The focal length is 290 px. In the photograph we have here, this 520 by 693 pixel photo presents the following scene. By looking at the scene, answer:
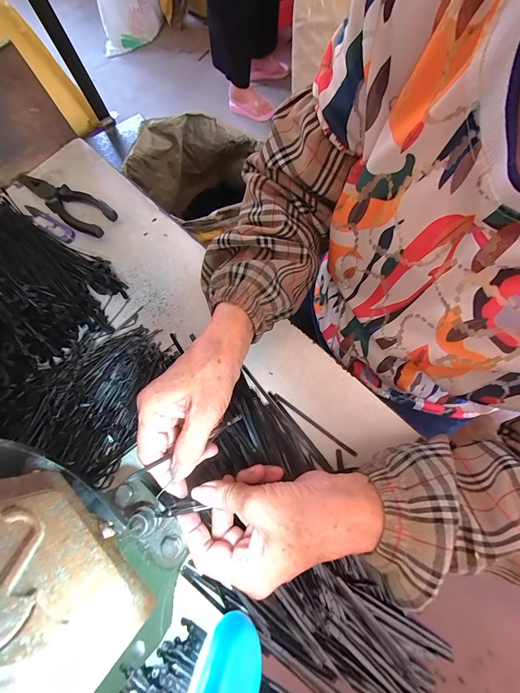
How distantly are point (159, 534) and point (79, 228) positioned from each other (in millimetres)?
380

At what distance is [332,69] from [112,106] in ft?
6.61

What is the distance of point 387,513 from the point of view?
18.7 centimetres

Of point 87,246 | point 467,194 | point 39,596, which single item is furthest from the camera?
point 87,246

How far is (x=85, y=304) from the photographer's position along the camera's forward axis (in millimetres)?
342

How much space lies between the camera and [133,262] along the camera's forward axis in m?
0.37

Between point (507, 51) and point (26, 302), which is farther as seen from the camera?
point (26, 302)

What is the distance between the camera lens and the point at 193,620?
0.851ft

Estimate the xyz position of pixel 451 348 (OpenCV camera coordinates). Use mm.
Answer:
(161, 2, 243)

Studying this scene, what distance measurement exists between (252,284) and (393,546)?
21.3 centimetres

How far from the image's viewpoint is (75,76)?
4.801 ft

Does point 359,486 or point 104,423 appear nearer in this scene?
point 359,486

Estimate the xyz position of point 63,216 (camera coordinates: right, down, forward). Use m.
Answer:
(-0.267, -0.176, 0.391)

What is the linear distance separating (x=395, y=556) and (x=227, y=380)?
0.520ft

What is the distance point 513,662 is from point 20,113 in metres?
0.80

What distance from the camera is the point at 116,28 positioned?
173.7 cm

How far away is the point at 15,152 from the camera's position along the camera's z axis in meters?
0.41

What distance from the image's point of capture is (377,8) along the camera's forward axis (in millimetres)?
168

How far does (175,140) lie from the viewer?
2.219 ft

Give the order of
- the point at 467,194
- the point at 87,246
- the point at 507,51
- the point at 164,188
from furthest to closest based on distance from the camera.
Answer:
the point at 164,188 → the point at 87,246 → the point at 467,194 → the point at 507,51

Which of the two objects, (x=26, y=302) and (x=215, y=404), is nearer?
(x=215, y=404)

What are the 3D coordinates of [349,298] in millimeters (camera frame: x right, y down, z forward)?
(107, -57, 344)

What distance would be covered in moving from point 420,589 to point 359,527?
0.04 meters
